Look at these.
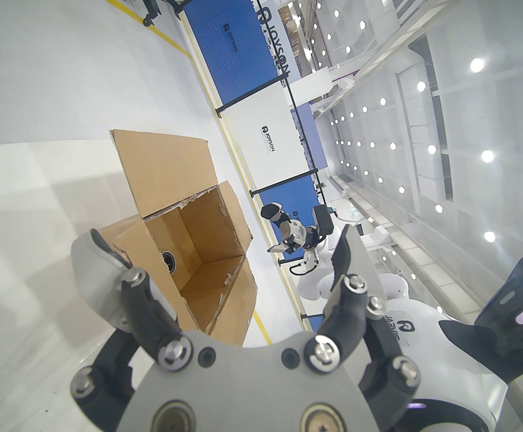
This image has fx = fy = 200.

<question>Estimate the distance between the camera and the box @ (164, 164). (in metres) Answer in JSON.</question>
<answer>{"result_m": 0.32}</answer>
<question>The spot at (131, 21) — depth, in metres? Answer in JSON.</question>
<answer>{"result_m": 1.57}</answer>
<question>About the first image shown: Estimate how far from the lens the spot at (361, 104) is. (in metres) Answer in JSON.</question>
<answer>{"result_m": 6.63}</answer>
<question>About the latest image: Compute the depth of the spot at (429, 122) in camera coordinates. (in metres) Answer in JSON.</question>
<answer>{"result_m": 4.48}</answer>
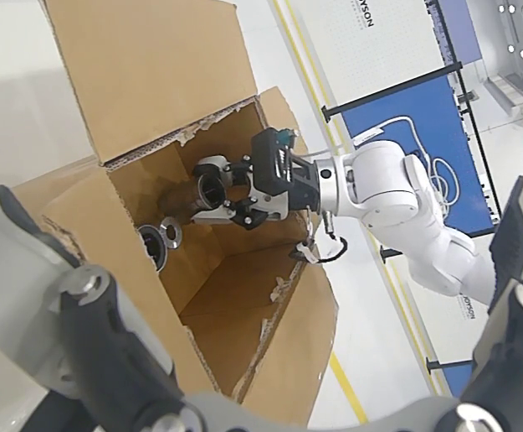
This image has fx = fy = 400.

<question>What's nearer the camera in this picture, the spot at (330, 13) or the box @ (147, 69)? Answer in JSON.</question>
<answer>{"result": "box @ (147, 69)"}</answer>
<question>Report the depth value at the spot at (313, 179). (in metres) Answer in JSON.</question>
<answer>{"result_m": 0.47}</answer>
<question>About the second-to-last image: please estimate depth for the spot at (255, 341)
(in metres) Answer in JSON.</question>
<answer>{"result_m": 2.28}</answer>
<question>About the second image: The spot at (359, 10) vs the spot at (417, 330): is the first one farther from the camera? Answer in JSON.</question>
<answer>{"result": false}</answer>
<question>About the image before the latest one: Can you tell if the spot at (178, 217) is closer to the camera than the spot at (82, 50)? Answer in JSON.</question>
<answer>{"result": true}</answer>
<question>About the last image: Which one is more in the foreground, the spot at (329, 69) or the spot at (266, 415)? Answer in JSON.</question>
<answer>{"result": "spot at (266, 415)"}</answer>
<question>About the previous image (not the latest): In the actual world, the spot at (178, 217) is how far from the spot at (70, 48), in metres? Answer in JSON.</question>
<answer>{"result_m": 1.35}</answer>
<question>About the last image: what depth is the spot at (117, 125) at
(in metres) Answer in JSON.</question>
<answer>{"result_m": 0.30}</answer>
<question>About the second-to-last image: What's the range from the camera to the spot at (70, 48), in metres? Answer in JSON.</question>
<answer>{"result_m": 1.00}</answer>
